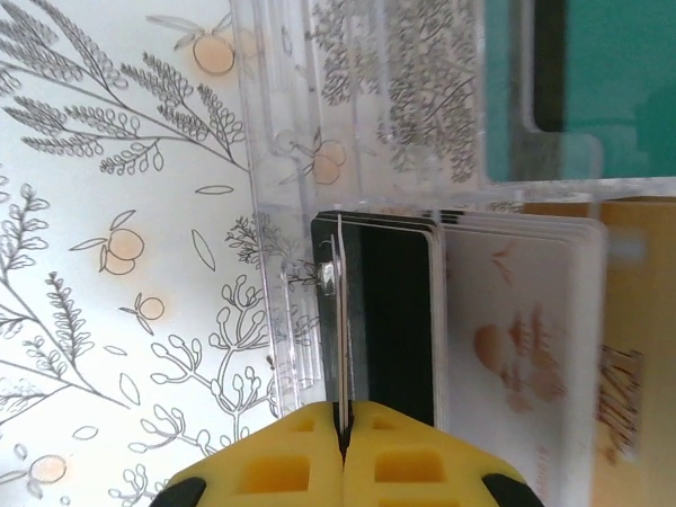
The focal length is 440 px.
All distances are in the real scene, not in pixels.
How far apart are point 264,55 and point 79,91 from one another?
0.052 metres

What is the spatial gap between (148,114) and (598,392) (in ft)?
0.460

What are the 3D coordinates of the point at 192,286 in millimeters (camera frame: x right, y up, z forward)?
(-45, -10, 134)

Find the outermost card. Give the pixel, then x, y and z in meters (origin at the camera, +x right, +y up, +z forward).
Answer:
[399,323], at (0.016, -0.018, 0.112)

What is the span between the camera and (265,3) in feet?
0.426

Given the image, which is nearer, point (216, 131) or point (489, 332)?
point (489, 332)

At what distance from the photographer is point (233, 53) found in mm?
129

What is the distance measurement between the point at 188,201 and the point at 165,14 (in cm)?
5.1

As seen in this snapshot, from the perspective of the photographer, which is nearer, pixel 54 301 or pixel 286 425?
pixel 286 425

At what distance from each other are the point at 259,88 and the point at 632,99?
9.7 centimetres

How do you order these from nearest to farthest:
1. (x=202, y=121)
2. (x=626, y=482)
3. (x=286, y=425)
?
1. (x=286, y=425)
2. (x=626, y=482)
3. (x=202, y=121)

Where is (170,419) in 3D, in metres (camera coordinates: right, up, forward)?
(-0.053, -0.053, 0.138)

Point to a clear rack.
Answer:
(301, 190)

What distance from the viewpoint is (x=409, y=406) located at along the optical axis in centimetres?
11.4

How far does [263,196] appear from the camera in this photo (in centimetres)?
13.9

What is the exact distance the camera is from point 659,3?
0.086 m

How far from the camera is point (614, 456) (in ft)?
0.344

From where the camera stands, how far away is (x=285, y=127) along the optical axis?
0.453 ft

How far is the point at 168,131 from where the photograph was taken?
0.125 m
